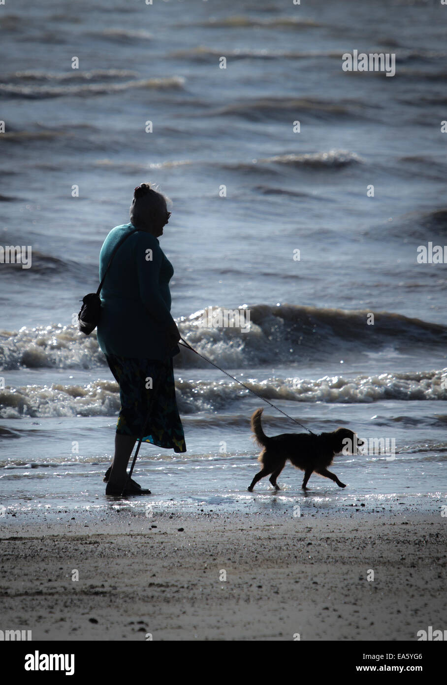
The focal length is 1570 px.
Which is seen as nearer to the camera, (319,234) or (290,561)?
(290,561)

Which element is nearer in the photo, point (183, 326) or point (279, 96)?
point (183, 326)

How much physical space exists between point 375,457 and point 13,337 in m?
8.62

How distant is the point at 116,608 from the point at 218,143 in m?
39.7

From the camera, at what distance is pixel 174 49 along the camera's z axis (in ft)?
196

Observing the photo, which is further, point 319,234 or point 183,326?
point 319,234

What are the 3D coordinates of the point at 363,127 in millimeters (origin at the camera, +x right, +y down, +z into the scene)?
(4499, -6927, 50719)

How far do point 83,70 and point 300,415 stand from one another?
39.8 m

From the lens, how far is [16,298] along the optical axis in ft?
80.3

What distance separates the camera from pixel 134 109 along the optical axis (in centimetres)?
4875

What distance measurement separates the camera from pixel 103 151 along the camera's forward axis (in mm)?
42094

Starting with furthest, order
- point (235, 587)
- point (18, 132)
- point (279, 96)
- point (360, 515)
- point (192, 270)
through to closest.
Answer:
point (279, 96) > point (18, 132) > point (192, 270) > point (360, 515) > point (235, 587)

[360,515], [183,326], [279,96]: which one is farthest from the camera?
[279,96]

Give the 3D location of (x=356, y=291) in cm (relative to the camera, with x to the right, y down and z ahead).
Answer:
(232, -90, 2744)

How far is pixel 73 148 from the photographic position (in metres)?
41.5

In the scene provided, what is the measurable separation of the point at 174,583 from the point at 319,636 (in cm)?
114

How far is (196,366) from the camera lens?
20.4 m

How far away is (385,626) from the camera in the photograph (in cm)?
549

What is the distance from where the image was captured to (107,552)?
7191mm

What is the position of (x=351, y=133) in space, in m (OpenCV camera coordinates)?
(4.01, -6.54, 49.34)

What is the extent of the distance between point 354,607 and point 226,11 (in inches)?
2519

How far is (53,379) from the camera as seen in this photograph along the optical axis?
60.5ft

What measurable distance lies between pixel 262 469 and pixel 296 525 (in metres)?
2.26
